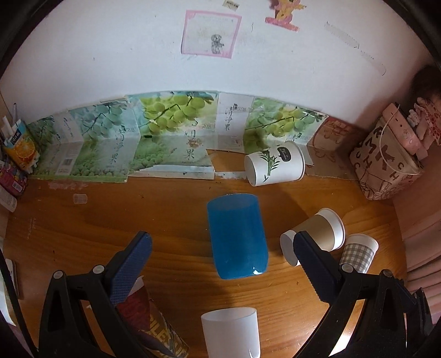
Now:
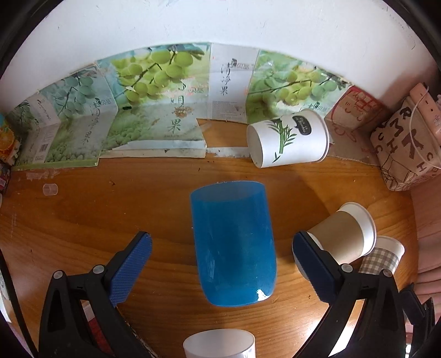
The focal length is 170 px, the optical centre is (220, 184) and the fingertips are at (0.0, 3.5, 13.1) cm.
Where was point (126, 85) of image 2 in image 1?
[149, 118]
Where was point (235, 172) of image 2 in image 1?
[236, 190]
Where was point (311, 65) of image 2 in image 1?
[293, 106]
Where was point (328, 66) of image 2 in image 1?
[306, 105]
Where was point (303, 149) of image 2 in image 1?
[285, 172]
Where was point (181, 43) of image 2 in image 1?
[196, 90]
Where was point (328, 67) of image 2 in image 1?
[307, 106]
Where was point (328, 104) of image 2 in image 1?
[309, 134]
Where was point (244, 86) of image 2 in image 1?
[242, 124]
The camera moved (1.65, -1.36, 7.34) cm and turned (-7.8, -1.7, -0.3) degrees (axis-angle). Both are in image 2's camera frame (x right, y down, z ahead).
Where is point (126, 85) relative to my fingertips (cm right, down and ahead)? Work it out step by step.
Same point in image 1: (149, 118)
Lens distortion: too large to triangulate
Depth ≈ 18.9 cm
Right of the camera ≈ -13.9 cm
Down from the camera ≈ -14.5 cm
Offset = (right, down, depth) - fingertips = (-13.9, -14.5, 18.9) - (0.0, 3.5, 13.1) = (-13.9, -18.0, 5.8) cm
Between the fingers? no
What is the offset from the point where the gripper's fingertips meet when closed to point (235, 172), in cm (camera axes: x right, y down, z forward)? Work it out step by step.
Same point in image 1: (236, 190)
Lens distortion: small
Without the rotation = (236, 190) rotated by (7.8, 1.7, 0.3) degrees = (241, 167)
Shift in x = 241 - 235 = 6 px, too small to triangulate
Depth ≈ 20.3 cm
Right of the camera = (x - centre x) * depth / focal length = (235 - 220) * 20.3 / 170 = 1.8 cm
Down from the camera = (y - centre y) * depth / focal length = (172 - 184) * 20.3 / 170 = -1.4 cm
Offset = (right, down, depth) - fingertips = (1.8, -1.4, 20.3) - (0.0, 3.5, 13.1) = (1.8, -4.9, 7.2) cm
Between the fingers? no
